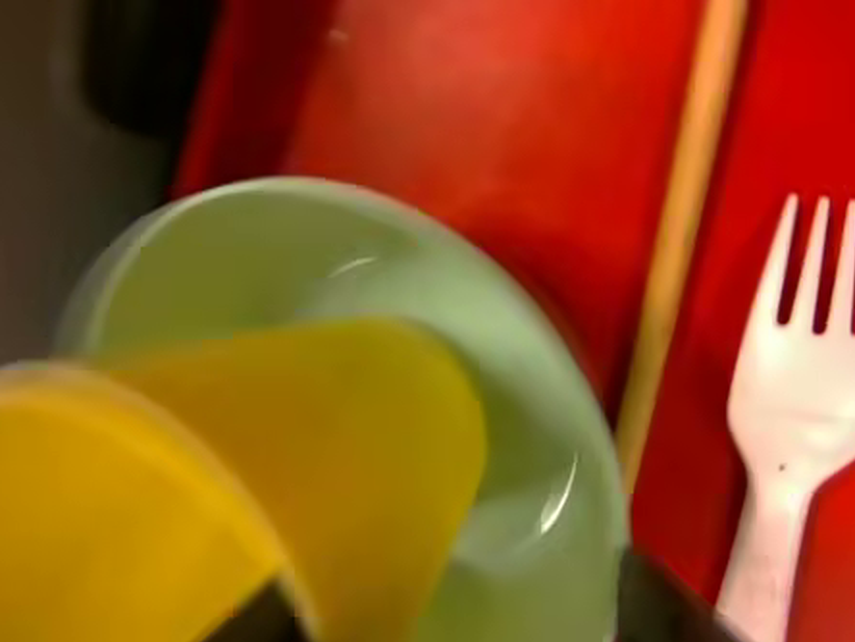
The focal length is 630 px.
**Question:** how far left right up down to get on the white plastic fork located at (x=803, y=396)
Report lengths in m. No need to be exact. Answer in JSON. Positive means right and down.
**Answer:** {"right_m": 0.06, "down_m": -0.01}

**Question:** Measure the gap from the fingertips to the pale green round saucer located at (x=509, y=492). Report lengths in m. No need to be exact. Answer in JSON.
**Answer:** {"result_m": 0.05}

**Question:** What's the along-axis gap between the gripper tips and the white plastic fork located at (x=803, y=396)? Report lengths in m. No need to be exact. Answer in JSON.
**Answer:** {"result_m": 0.03}

